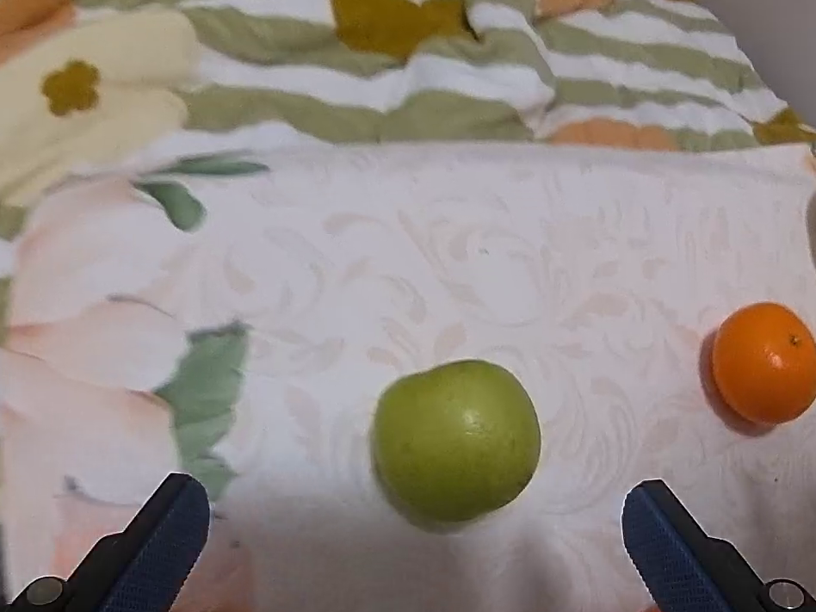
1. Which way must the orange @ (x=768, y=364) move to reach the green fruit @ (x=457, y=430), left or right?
Left
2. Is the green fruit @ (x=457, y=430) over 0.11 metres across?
Nope
